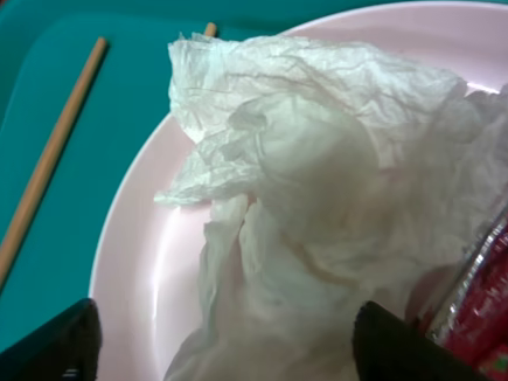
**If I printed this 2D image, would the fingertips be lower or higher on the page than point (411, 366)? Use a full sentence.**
The fingertips are higher in the 2D image.

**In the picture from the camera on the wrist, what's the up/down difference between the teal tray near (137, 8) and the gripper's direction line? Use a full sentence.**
The end-effector-frame vertical offset from the gripper line to the teal tray near (137, 8) comes out to 7.1 centimeters up.

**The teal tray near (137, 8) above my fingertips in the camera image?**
Yes.

